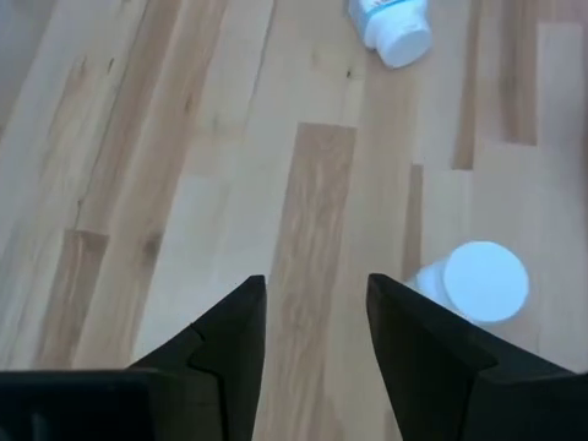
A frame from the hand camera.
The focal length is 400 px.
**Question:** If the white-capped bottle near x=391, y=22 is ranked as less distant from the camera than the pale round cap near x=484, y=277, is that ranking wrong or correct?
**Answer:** Wrong.

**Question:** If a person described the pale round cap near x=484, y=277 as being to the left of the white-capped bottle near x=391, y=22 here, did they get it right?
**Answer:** No.

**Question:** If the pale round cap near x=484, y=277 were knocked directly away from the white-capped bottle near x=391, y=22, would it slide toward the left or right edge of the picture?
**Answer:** Right.

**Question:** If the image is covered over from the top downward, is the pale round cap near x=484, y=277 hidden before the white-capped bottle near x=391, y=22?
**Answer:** No.

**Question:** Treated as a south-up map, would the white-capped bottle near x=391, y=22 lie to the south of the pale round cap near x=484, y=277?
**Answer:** Yes.

